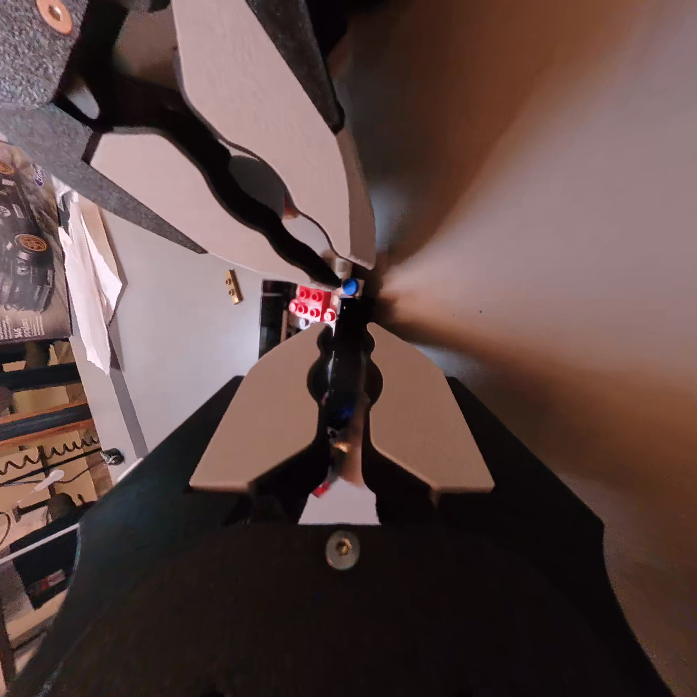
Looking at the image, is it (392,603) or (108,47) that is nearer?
(392,603)

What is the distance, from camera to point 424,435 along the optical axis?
7.5 centimetres

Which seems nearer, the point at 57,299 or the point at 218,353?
the point at 218,353

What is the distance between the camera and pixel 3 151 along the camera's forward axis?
37.2cm

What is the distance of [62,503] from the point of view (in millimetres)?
1799

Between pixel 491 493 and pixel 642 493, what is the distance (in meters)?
0.080

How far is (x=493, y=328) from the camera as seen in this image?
0.118 meters

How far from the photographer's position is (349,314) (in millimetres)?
139

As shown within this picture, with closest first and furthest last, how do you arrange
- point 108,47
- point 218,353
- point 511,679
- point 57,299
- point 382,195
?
point 511,679 < point 108,47 < point 382,195 < point 218,353 < point 57,299

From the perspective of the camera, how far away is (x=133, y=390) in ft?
1.177

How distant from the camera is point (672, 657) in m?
0.100

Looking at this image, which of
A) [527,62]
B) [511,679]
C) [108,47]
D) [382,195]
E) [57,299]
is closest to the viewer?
[511,679]

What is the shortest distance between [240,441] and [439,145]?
0.435 feet

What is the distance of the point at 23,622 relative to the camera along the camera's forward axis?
1654mm

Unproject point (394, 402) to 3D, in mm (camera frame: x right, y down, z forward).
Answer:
(13, 16, 84)

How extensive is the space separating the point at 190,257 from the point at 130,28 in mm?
177

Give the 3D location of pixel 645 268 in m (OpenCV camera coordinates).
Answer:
(0.092, -0.025, 0.090)

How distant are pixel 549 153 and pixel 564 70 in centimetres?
2.4

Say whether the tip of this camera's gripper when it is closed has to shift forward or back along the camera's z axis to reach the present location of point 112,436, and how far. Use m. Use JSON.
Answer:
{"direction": "forward", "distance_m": 0.293}

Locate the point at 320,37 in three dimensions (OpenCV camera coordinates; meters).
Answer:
(-0.013, -0.142, 0.133)

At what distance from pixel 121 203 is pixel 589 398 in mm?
176

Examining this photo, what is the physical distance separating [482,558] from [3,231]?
61.8 cm

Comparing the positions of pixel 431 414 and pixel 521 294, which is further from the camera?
pixel 521 294

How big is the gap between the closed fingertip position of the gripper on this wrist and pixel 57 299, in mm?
549

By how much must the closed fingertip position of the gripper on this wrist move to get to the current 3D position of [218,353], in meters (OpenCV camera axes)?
(-0.104, 0.014, 0.094)

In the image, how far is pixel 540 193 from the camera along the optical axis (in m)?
0.103

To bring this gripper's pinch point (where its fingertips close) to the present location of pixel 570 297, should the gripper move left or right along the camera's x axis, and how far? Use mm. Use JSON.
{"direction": "right", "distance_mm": 79}
